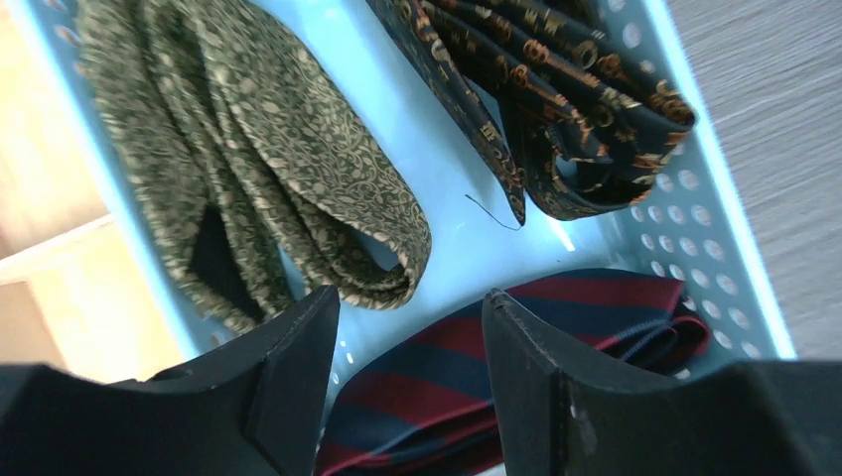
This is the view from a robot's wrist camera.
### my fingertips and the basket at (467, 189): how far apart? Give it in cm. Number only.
10.1

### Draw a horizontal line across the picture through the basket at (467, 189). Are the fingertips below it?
yes

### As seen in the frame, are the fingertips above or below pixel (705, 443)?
above

